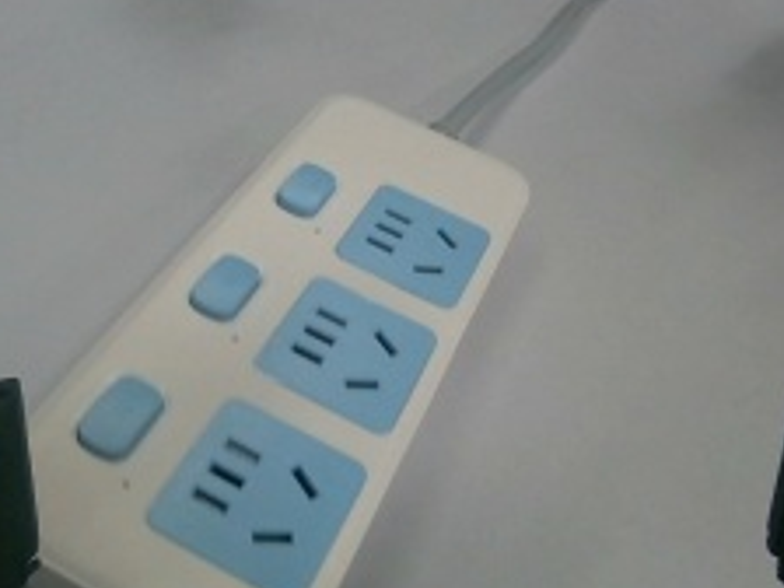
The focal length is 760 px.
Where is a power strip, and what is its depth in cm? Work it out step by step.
Position in the image: (281, 407)
Edge pixels: (110, 329), (395, 472)
Span in the image = sqrt((395 - 110)^2 + (472 - 329)^2) = 319 px
Physical span: about 7.2 cm
Distance from the camera = focal length * physical span / span in the image = 760 * 7.2 / 319 = 17.2 cm
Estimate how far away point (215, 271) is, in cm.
18.8
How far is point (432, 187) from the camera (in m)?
0.22
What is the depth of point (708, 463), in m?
0.21
